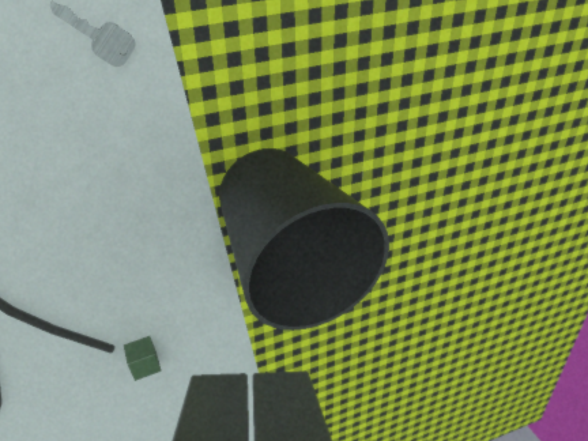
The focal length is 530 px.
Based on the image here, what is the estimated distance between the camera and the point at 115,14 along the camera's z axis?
10.91 inches

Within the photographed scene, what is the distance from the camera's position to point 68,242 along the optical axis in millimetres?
338

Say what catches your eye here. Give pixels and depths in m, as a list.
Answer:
- cube (142, 358): 0.391 m
- key (101, 37): 0.277 m
- cup (305, 252): 0.366 m

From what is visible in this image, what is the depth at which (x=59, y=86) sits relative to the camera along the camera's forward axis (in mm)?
285

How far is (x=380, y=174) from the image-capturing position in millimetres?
413

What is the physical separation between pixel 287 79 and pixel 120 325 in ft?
0.716

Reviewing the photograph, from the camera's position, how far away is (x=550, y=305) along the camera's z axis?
0.627m

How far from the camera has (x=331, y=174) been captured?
1.292ft

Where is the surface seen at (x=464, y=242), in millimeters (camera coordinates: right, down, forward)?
(158, 21, 500)

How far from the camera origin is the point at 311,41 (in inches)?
13.00

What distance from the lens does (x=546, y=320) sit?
25.31 inches

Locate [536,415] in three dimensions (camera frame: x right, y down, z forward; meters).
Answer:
(0.357, 0.288, 0.793)

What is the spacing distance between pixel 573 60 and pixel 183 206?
32.3 cm
